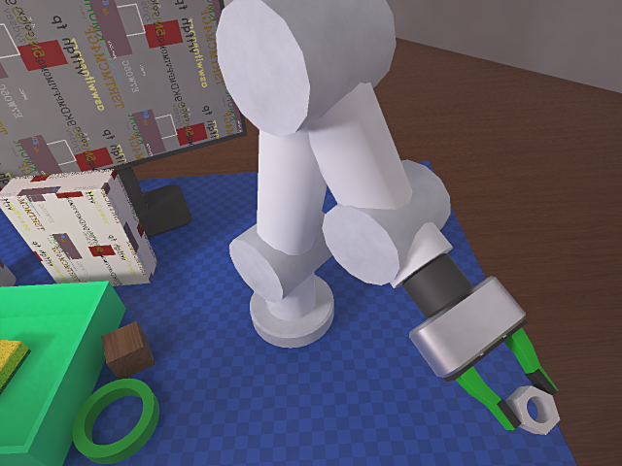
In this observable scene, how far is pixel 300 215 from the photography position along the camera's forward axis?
1.463 ft

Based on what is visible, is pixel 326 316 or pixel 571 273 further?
pixel 571 273

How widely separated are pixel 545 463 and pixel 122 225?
687 mm

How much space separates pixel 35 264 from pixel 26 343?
0.206m

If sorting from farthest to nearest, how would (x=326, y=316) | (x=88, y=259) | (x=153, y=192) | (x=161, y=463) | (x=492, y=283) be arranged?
(x=153, y=192), (x=88, y=259), (x=326, y=316), (x=161, y=463), (x=492, y=283)

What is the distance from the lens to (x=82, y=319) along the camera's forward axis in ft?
2.204

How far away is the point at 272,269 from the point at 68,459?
36.9 cm

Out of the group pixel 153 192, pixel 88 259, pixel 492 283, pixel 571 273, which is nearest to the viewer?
pixel 492 283

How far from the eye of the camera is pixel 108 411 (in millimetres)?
552

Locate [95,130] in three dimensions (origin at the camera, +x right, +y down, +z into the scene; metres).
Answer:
(-0.406, -0.193, 0.731)

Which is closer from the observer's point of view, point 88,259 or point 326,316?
point 326,316

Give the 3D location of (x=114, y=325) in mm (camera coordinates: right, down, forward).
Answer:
(-328, 155, 646)

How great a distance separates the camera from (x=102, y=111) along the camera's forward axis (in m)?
0.717

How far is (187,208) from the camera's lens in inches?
34.77

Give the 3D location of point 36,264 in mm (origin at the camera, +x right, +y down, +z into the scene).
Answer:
(-557, 64, 786)

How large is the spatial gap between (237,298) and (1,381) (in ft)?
1.194

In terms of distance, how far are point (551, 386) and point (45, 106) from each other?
33.36 inches

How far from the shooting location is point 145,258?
0.716m

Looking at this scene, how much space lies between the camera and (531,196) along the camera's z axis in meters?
1.900

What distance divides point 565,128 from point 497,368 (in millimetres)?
2372

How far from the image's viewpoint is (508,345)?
0.422m

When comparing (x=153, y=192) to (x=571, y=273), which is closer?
(x=153, y=192)

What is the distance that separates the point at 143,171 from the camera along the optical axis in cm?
226.8
